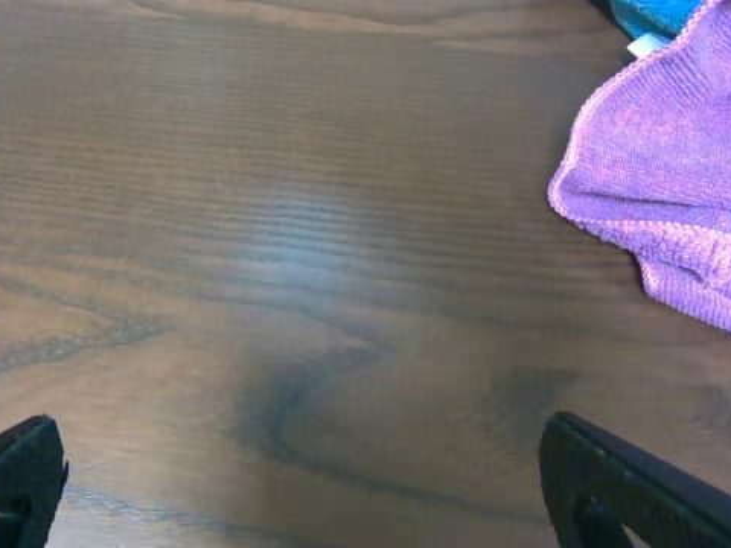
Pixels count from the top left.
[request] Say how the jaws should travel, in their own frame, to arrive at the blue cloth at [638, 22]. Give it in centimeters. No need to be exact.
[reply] 18 to the right, 8 up, 22 forward
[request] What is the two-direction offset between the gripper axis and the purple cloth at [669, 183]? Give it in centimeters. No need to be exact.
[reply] 15 to the right, 2 up
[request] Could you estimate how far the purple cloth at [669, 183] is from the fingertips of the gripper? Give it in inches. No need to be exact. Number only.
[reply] 8
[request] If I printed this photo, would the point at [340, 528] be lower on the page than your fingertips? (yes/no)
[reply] yes
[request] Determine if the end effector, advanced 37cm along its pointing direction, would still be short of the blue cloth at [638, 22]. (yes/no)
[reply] no
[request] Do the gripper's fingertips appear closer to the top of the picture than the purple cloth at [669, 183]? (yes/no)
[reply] no
